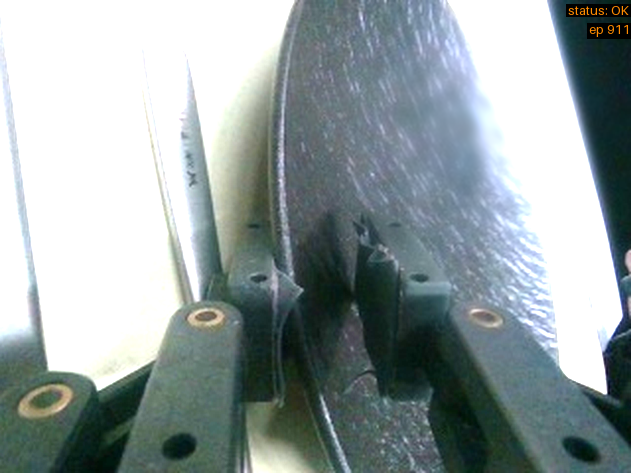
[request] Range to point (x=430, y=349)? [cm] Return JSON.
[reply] {"answer_cm": 8.0}
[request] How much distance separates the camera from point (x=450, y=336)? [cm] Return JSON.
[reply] {"answer_cm": 7.3}
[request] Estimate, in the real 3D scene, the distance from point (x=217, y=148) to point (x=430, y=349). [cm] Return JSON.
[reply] {"answer_cm": 7.0}
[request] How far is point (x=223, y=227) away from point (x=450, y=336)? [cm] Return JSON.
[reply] {"answer_cm": 5.4}
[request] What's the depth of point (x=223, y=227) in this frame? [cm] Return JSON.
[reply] {"answer_cm": 9.9}
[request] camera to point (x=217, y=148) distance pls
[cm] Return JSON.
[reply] {"answer_cm": 11.0}
